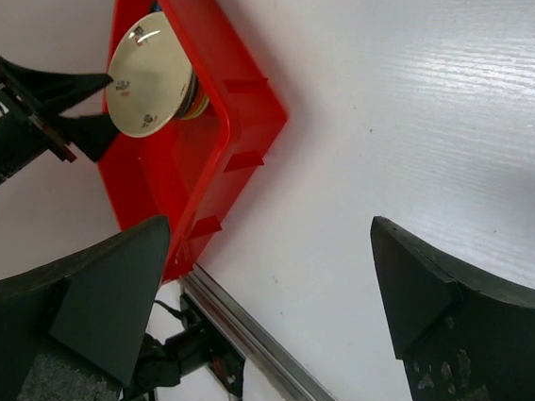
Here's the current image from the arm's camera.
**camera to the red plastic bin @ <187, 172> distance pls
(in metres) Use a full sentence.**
Measured from the camera, the red plastic bin is 0.554 m away.

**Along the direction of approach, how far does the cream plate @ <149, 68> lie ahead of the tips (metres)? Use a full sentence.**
The approach depth from the fingertips to the cream plate @ <149, 68> is about 0.310 m.

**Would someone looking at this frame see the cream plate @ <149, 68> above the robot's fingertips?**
Yes.

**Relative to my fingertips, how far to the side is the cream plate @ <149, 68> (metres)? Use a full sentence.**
Measured sideways from the fingers, the position of the cream plate @ <149, 68> is 0.160 m to the left.

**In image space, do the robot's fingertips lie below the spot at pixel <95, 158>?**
Yes.

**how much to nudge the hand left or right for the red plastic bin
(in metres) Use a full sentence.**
Taken left-right from the claw, the red plastic bin is located 0.139 m to the left.

